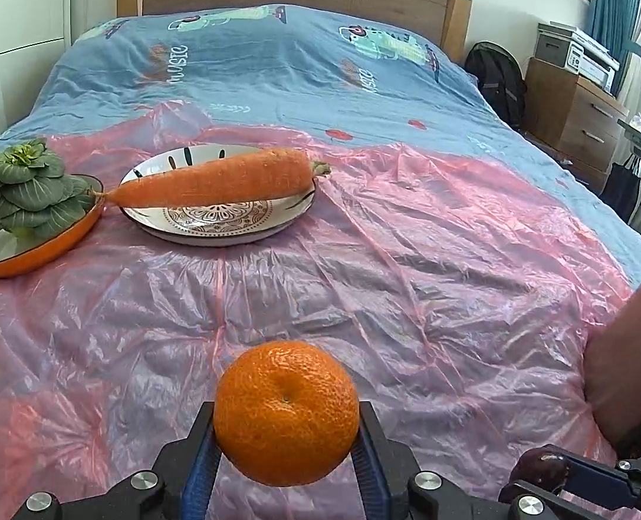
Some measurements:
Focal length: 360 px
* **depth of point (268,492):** 14.1 centimetres
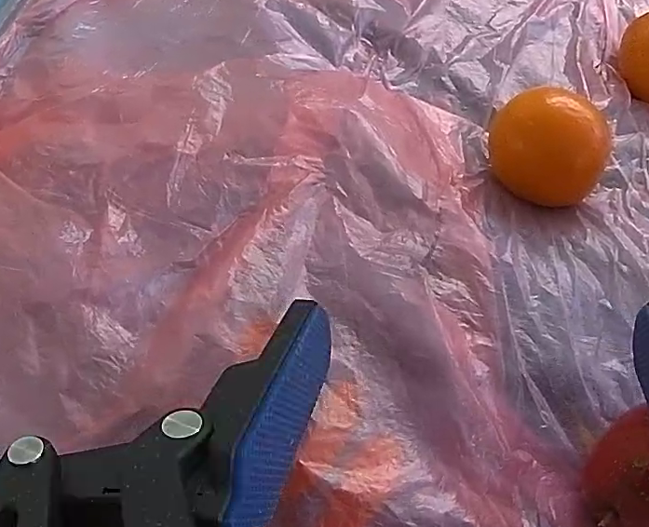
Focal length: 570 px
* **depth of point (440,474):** 11.6 centimetres
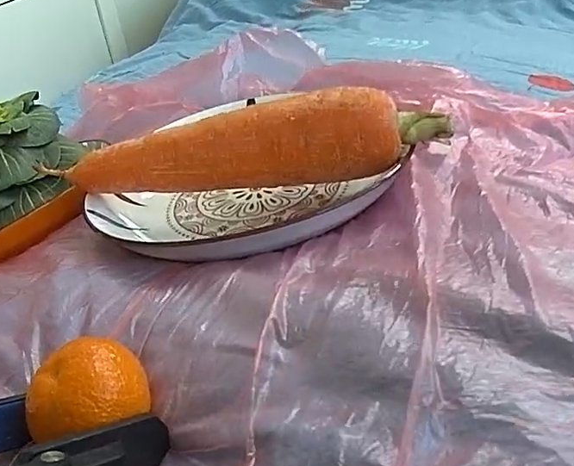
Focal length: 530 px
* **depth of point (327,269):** 20.6 centimetres
